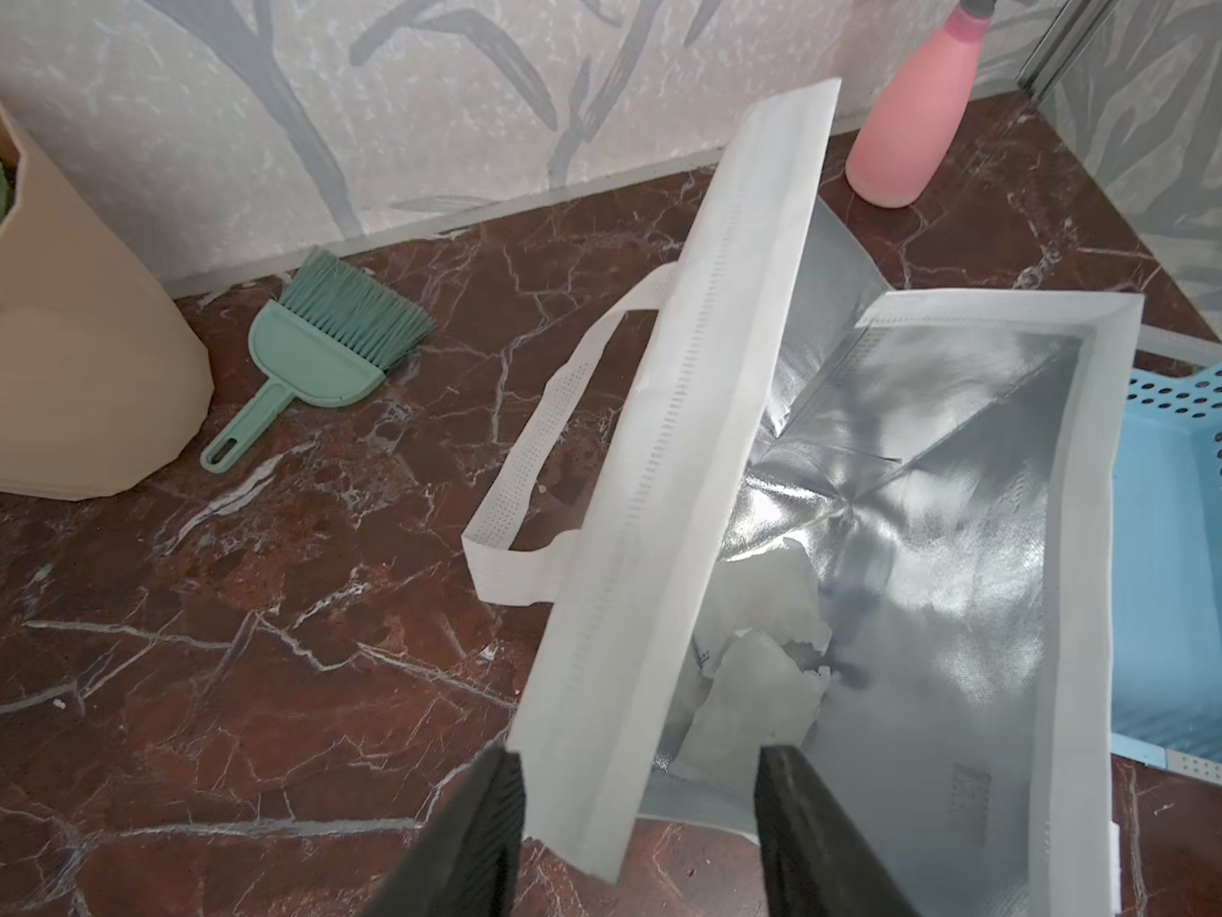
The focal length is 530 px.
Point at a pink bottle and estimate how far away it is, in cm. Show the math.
Location: (908, 123)
Edge pixels: (892, 80), (962, 117)
Apparent size = √((962 - 892)² + (117 - 80)²) = 79 px
Physical size ≈ 7.0 cm
Distance = focal length × physical size / apparent size = 530 × 7.0 / 79 = 47.0 cm
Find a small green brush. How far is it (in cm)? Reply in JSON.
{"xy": [317, 353], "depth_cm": 44.1}
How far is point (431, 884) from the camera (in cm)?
6.5
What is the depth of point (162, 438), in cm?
38.7
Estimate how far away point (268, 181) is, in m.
0.446
